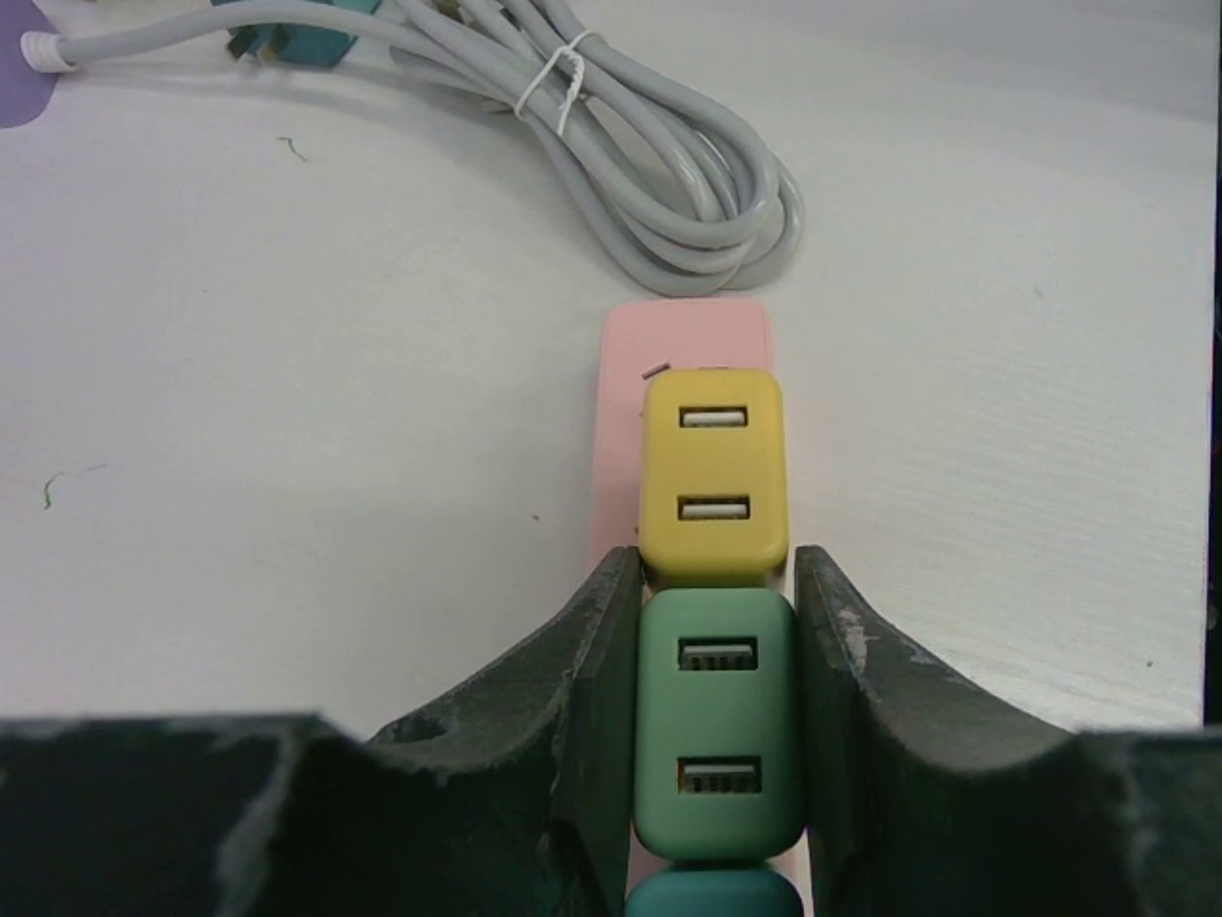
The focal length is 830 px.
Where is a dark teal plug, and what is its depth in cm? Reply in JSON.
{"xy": [306, 46], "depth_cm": 29.8}
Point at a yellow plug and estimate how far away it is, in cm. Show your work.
Location: (711, 415)
Edges: (642, 477), (785, 477)
Size in pixels = 785 - 642 = 143 px
Physical size ≈ 2.5 cm
Depth = focal length · physical size / size in pixels = 830 · 2.5 / 143 = 14.5 cm
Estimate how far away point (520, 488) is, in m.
0.224
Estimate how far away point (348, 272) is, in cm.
26.0
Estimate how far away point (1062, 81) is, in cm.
29.4
